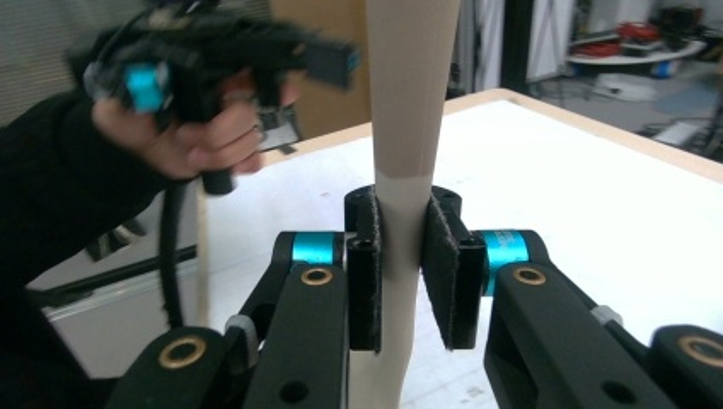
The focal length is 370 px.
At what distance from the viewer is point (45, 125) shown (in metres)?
0.269

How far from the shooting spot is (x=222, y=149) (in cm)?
24.7

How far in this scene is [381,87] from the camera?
0.072 meters

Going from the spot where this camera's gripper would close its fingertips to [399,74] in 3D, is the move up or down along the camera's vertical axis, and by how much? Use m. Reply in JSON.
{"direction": "up", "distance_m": 0.030}

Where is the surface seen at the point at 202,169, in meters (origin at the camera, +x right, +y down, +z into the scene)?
(-0.113, -0.025, 0.264)

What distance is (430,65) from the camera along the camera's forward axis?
6.7 cm

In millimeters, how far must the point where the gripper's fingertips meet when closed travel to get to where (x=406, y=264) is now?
19

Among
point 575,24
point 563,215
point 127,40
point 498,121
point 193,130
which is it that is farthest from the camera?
point 575,24

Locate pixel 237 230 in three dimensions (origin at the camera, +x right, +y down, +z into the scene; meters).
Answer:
(-0.141, 0.031, 0.425)

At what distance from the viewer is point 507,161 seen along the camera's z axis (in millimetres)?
467

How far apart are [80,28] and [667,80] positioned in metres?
3.199

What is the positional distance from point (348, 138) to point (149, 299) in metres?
1.315

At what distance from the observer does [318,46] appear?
190 millimetres

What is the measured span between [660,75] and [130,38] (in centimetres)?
306.0

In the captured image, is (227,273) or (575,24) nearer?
(227,273)

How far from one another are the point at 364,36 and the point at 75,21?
1.255 m

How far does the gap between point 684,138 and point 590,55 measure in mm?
1338

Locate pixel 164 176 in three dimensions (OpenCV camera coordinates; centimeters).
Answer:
(-15.5, -2.2, 29.1)

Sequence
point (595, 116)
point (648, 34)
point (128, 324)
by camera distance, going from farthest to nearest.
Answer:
point (648, 34), point (595, 116), point (128, 324)

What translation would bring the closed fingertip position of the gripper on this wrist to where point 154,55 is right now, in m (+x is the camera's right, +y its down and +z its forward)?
(-0.110, -0.080, 0.069)

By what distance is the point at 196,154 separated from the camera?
25.1 centimetres

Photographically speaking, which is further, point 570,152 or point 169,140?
point 570,152

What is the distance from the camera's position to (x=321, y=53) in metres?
0.190

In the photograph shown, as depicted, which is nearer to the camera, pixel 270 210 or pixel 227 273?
pixel 227 273

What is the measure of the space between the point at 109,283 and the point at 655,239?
6.182ft

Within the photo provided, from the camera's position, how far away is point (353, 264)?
0.246ft

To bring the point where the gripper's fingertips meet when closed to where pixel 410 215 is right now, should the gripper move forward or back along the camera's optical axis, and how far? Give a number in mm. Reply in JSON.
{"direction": "back", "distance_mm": 24}
